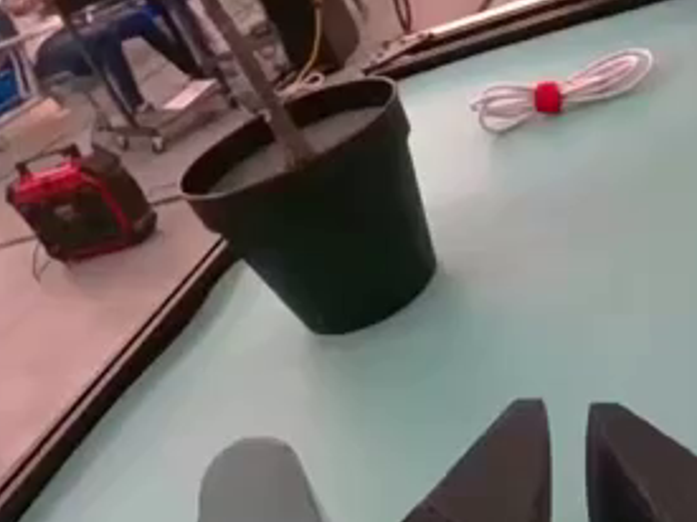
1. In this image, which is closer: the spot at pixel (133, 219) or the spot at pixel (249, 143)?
the spot at pixel (249, 143)
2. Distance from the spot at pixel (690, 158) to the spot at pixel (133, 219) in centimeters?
321.8 centimetres
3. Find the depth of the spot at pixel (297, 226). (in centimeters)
41.4 centimetres
